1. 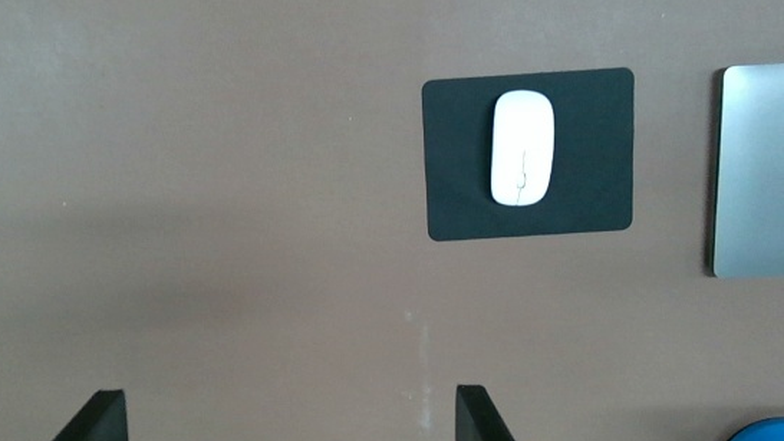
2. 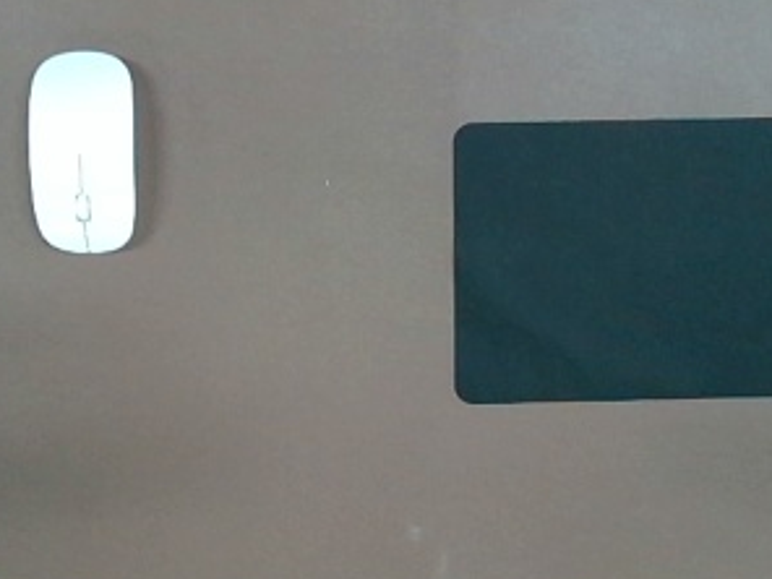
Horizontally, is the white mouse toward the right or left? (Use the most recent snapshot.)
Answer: left
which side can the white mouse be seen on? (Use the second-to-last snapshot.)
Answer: right
